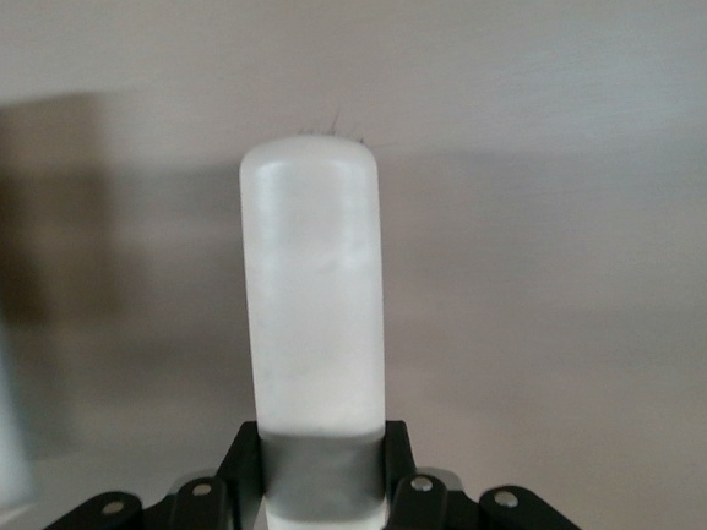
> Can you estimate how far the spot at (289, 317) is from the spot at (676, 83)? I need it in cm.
19.7 cm.
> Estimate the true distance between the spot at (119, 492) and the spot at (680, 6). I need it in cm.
26.8 cm.
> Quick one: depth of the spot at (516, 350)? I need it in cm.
24.0 cm.
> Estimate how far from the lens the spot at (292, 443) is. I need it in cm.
13.9 cm.
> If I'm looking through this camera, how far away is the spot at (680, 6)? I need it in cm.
19.9 cm.
